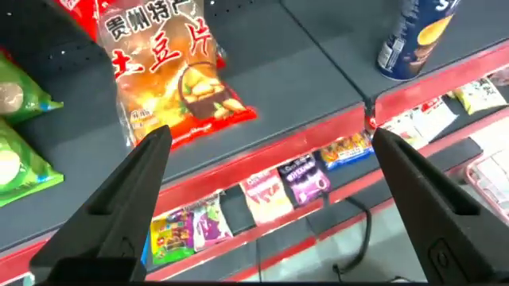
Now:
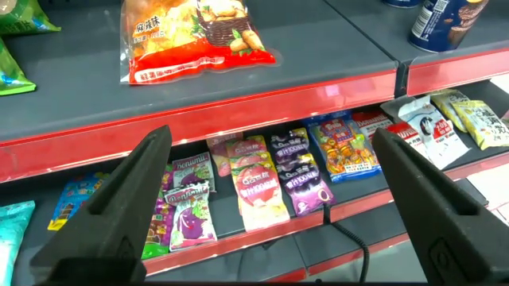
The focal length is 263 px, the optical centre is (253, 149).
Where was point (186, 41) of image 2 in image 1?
[176, 121]
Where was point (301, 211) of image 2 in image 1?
[302, 201]
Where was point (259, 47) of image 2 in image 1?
[239, 108]
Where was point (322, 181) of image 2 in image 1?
[319, 170]
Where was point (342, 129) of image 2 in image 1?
hidden
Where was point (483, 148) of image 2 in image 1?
[470, 113]
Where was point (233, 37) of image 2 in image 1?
[215, 108]
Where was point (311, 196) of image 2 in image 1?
[310, 186]
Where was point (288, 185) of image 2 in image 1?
[288, 178]
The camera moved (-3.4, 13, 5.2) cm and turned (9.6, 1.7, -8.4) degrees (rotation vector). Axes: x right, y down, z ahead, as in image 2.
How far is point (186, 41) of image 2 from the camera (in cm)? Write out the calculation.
Same point in image 1: (176, 121)
Lens distortion: small
With the camera's turn undone = (176, 121) rotated by (-9.6, -1.7, 8.4) degrees = (170, 153)
Shift in y = 153 − 41 = 112 px
Pixels from centre = 153 − 149 = 4 px
Depth = (focal length × move down − pixels from centre × move ahead) ÷ shift = (263 × 13 − 4 × 5.2) ÷ 112 = (3419 − 20.8) ÷ 112 = 3398.2 ÷ 112 = 30.3 cm
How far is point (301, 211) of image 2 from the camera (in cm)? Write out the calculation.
Same point in image 1: (302, 201)
Lens distortion: small
With the camera's turn undone = (302, 201) rotated by (-9.6, -1.7, 8.4) degrees = (284, 255)
Shift in y = 255 − 211 = 44 px
Pixels from centre = 255 − 149 = 106 px
Depth = (focal length × move down − pixels from centre × move ahead) ÷ shift = (263 × 13 − 106 × 5.2) ÷ 44 = (3419 − 551.2) ÷ 44 = 2867.8 ÷ 44 = 65.2 cm
